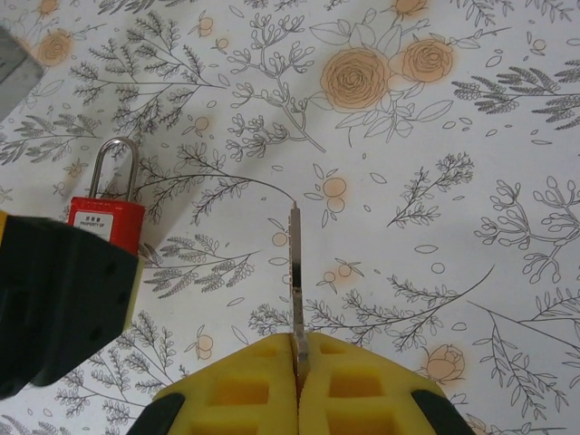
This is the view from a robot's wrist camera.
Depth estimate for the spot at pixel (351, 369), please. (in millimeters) About 72 millimeters.
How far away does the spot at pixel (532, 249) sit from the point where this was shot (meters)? About 0.174 meters.
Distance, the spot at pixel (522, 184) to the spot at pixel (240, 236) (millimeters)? About 153 millimeters.
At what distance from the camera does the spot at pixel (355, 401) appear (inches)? About 2.4 inches.
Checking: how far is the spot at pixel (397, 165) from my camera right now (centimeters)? About 19.3 centimeters.
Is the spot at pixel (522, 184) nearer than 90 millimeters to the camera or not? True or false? False.
